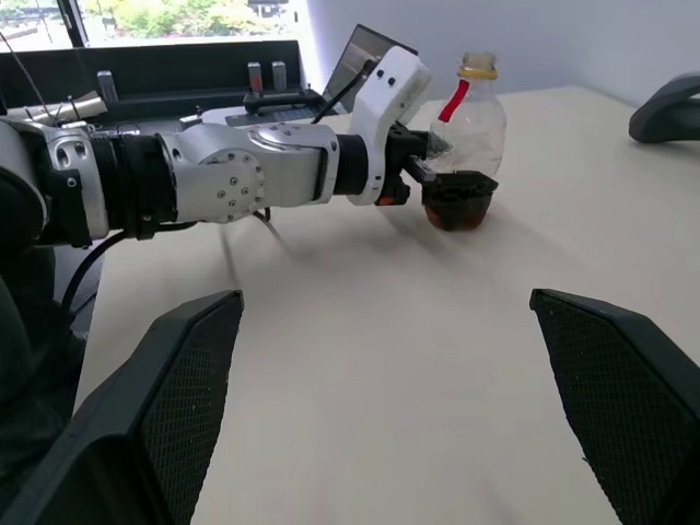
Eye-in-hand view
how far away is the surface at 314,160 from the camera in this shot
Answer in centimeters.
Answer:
32.4 centimeters.
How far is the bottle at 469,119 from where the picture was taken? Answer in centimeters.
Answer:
36.9 centimeters.
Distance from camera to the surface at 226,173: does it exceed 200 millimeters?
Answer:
Yep.
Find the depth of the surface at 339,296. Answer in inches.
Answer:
13.6 inches.
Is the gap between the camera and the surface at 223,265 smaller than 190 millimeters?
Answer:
Nope.
